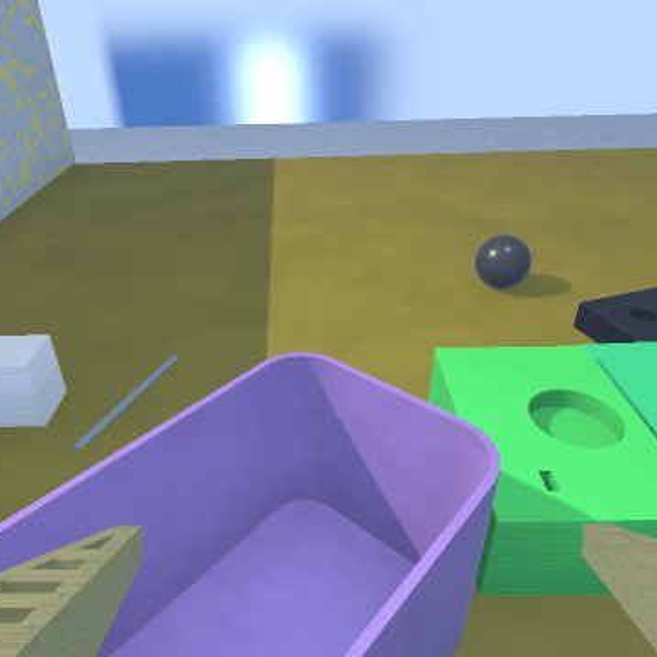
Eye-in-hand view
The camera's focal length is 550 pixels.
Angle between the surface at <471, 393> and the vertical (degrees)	90
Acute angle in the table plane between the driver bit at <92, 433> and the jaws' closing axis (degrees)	68
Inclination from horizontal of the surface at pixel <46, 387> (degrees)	90
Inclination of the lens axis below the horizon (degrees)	31
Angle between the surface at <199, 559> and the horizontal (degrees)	90
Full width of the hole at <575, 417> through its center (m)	0.036
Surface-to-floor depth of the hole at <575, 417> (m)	0.009
